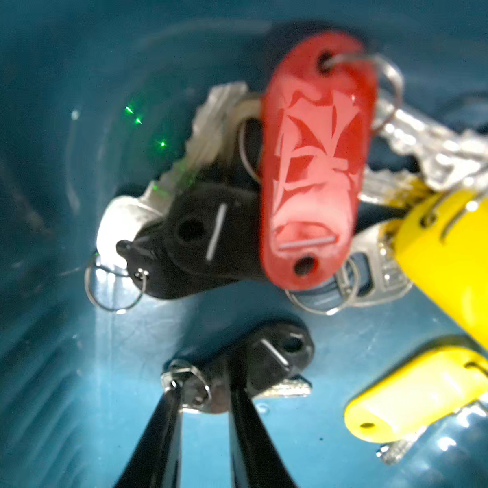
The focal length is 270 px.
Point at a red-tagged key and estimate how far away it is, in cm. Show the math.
Location: (318, 105)
Opposite edges: (262, 154), (364, 168)
Span in the image = √((364 − 262)² + (168 − 154)²) = 103 px
Actual span ≈ 2.0 cm
Distance = focal length × actual span ÷ span in the image = 270 × 2.0 ÷ 103 = 5.2 cm
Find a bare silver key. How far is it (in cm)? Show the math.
Location: (131, 212)
Opposite edges: (100, 256), (244, 82)
Span in the image = √((244 − 100)² + (256 − 82)²) = 226 px
Actual span ≈ 5.6 cm
Distance = focal length × actual span ÷ span in the image = 270 × 5.6 ÷ 226 = 6.7 cm
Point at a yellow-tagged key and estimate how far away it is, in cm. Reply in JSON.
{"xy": [470, 256], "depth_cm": 6.0}
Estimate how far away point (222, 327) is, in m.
0.09
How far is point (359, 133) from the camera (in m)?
0.05
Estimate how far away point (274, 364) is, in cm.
8.8
